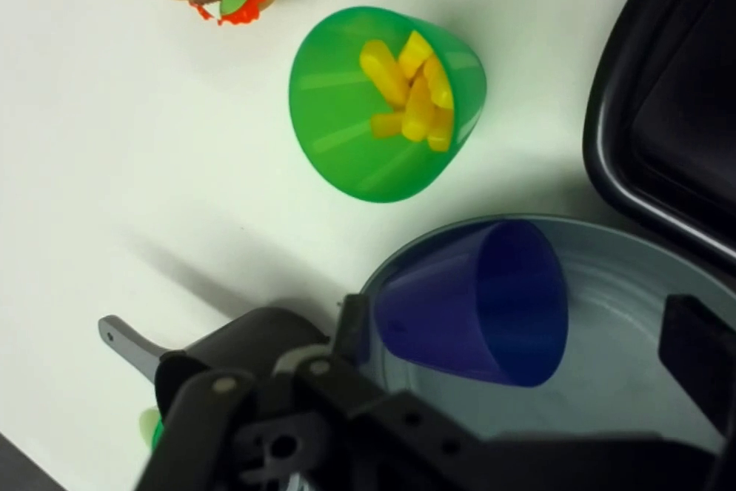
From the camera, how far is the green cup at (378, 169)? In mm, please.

256 millimeters

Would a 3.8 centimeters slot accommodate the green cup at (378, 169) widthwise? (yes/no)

no

